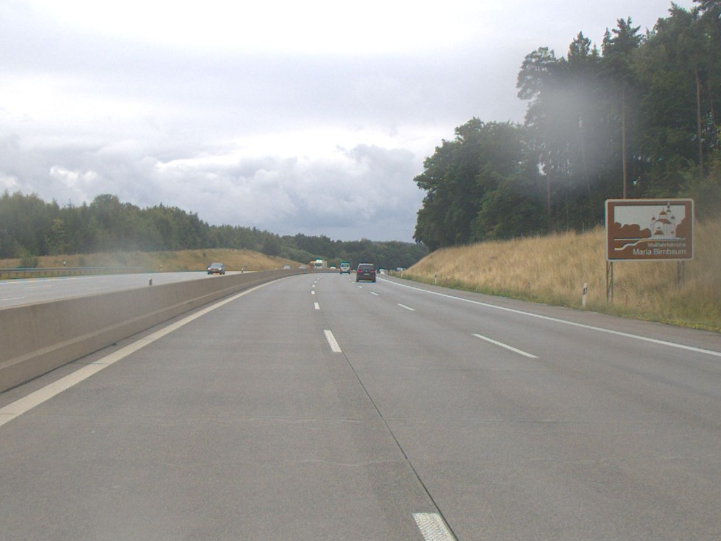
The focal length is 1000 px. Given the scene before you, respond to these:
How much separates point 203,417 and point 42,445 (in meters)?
1.93

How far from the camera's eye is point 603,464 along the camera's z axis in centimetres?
798

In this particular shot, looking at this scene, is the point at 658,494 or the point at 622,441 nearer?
the point at 658,494

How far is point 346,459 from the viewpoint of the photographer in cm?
788

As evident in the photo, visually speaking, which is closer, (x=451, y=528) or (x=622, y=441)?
(x=451, y=528)

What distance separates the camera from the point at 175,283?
29.3 meters

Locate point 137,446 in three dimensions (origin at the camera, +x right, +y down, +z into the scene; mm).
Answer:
(-1843, 1390, 8184)

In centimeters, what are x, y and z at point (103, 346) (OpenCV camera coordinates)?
(-454, 129, 1744)

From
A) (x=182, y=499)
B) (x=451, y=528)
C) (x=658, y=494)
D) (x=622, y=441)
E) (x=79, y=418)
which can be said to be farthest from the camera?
(x=79, y=418)

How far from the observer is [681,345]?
2040cm

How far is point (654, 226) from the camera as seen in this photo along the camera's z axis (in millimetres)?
40994

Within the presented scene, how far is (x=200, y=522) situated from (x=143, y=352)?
37.3 feet

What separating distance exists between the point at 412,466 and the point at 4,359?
6.18 m

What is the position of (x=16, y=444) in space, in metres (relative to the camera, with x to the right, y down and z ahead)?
(-2.87, 1.39, 8.24)

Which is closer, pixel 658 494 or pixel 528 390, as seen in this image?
pixel 658 494

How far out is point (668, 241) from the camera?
41014 millimetres

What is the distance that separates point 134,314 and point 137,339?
1.89 metres

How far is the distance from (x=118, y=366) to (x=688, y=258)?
31.7m

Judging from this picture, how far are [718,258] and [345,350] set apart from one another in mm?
26249

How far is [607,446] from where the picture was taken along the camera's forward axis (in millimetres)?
8713

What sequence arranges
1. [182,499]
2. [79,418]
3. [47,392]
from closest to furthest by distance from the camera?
[182,499] < [79,418] < [47,392]

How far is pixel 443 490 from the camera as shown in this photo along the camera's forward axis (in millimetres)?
6889

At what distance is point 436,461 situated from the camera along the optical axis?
314 inches
